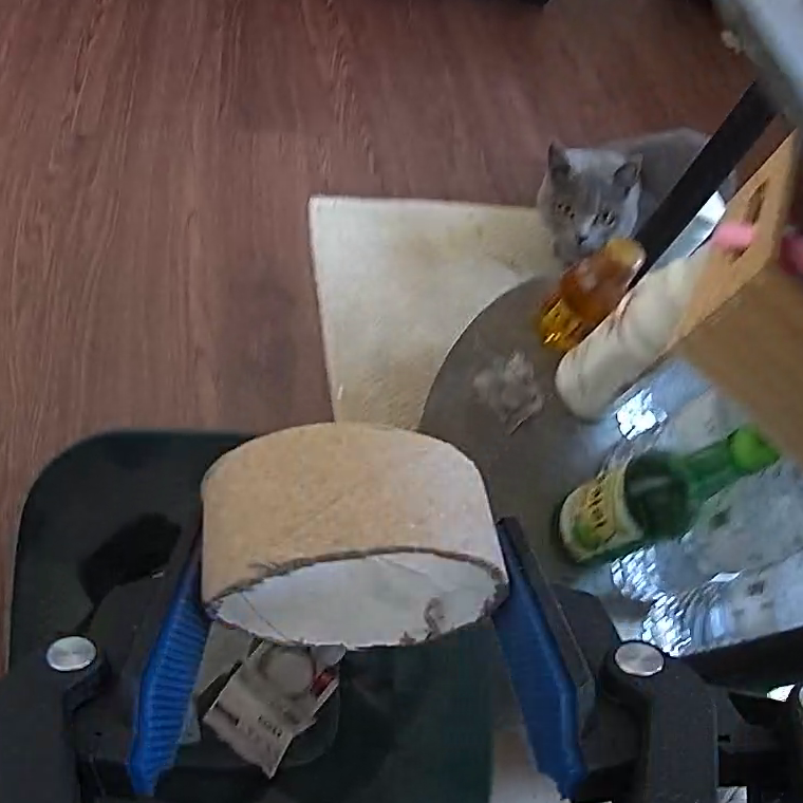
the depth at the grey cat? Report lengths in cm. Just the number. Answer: 59.7
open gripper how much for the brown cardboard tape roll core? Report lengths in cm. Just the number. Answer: 4.6
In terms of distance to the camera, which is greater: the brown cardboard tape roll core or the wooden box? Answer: wooden box
